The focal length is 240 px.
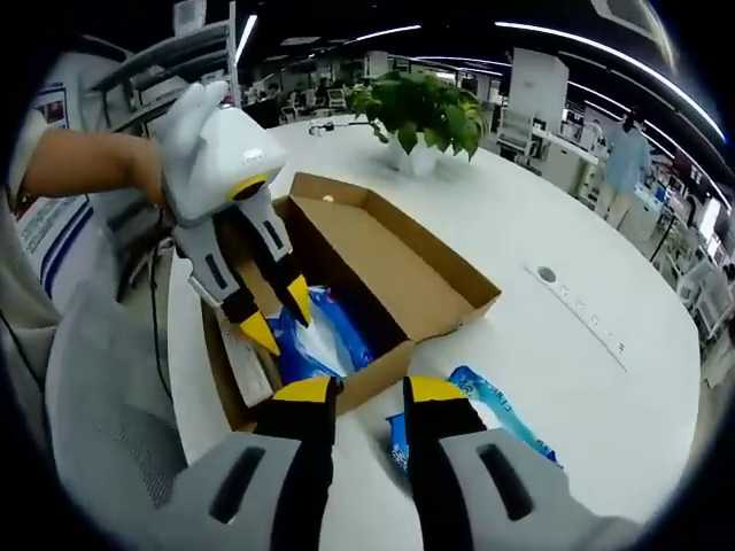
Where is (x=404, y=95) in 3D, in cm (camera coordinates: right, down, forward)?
(8.1, -39.5, 43.8)

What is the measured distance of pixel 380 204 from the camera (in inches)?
16.23

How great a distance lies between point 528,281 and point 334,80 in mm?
6562

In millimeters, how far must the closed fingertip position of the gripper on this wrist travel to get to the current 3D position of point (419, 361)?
144

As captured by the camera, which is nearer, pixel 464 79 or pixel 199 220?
pixel 199 220

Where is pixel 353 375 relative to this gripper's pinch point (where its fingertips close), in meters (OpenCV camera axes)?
(-0.022, 0.017, 0.027)

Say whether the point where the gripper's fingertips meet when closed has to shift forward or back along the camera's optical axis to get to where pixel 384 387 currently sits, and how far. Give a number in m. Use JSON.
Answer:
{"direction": "forward", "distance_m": 0.089}

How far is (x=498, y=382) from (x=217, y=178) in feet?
1.04

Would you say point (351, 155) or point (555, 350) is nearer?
point (555, 350)

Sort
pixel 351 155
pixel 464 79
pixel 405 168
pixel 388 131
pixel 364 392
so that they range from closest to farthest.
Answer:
pixel 364 392 < pixel 388 131 < pixel 405 168 < pixel 351 155 < pixel 464 79

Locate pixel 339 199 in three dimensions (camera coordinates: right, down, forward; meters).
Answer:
(-0.051, -0.126, 0.409)

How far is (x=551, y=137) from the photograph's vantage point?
6.714 ft

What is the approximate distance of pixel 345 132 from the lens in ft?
3.37

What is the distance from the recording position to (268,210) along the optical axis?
7.21 inches

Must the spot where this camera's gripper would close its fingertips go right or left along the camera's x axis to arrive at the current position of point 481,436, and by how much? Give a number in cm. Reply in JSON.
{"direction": "right", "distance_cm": 2.2}

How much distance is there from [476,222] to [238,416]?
499 millimetres

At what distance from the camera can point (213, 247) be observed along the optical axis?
0.15 meters

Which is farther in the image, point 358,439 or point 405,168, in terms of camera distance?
point 405,168

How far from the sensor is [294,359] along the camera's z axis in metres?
0.20

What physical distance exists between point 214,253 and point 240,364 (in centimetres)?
10.3

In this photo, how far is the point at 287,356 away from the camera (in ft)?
0.67

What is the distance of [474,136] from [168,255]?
2.24 meters

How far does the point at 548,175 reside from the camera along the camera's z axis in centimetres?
213.5

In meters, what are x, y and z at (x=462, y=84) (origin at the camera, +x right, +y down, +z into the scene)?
(2.236, -4.463, 4.184)

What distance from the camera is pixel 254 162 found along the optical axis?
0.11 meters

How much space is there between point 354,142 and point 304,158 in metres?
0.24

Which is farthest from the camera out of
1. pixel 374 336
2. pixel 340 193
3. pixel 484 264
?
pixel 340 193
